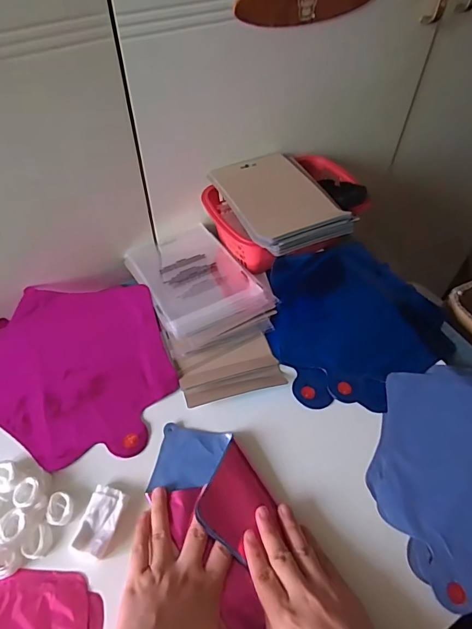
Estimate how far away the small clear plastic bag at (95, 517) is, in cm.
37.7
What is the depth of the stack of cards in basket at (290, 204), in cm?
54.1
